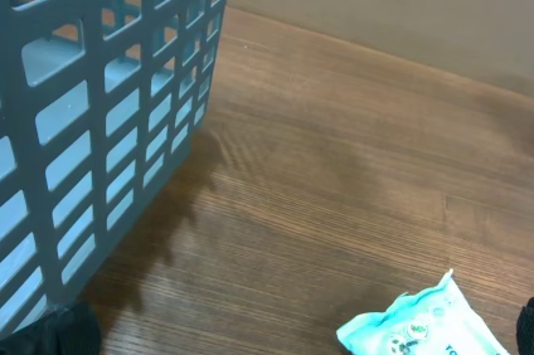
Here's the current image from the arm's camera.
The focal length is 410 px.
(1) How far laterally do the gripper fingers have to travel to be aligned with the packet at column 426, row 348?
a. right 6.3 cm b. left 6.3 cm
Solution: a
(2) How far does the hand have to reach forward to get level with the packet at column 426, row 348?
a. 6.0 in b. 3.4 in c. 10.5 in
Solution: b
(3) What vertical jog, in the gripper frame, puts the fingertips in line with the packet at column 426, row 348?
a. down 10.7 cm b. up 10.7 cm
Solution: a
